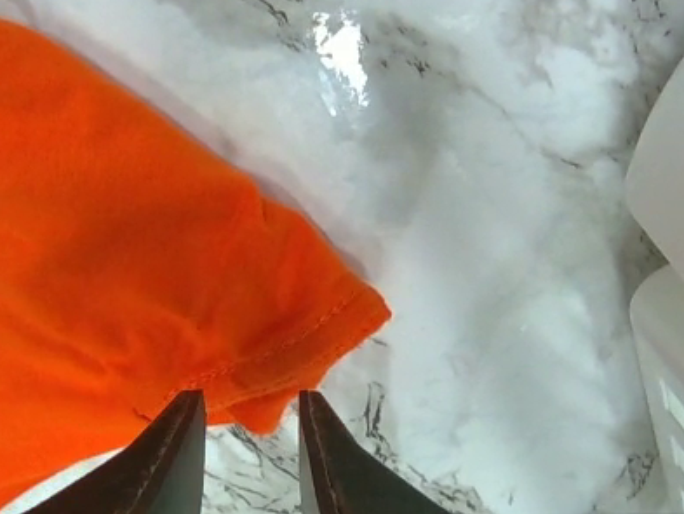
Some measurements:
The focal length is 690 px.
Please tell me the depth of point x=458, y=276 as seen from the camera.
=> 18.7 centimeters
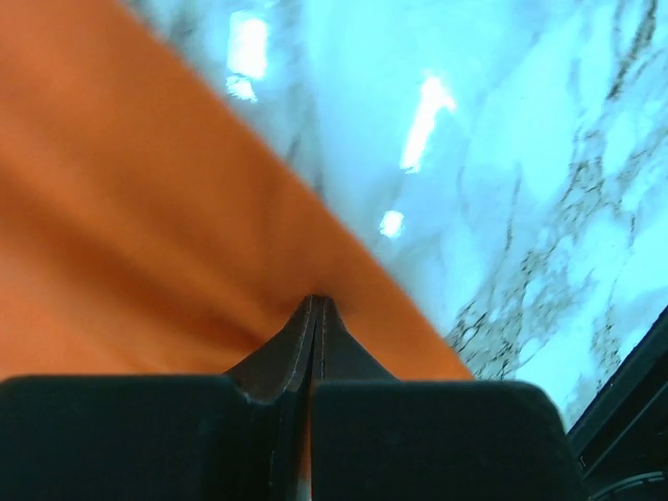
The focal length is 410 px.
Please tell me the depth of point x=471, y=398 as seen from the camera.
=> 3.2 centimeters
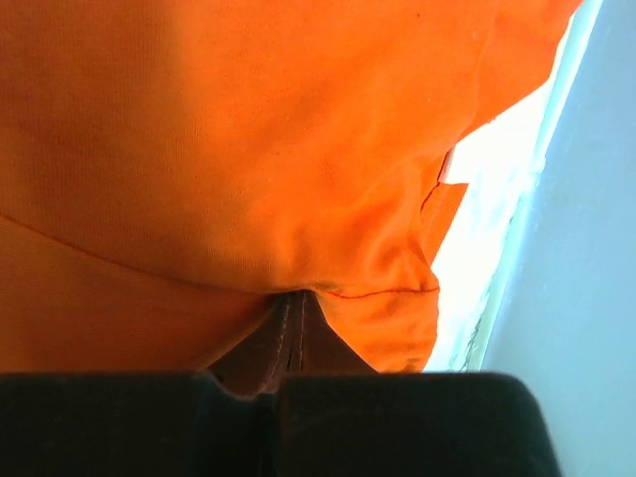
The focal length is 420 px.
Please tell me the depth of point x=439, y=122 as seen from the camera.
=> 16.0 centimeters
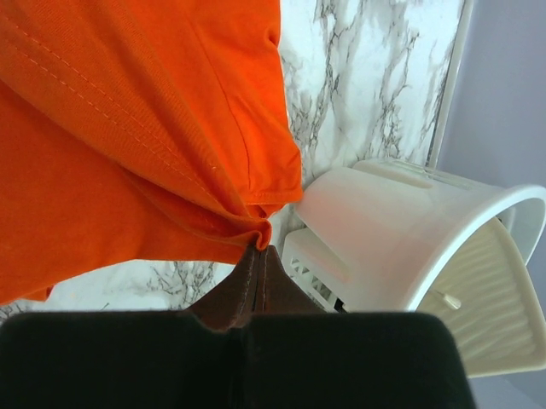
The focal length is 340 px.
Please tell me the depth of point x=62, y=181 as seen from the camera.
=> 19.3 centimeters
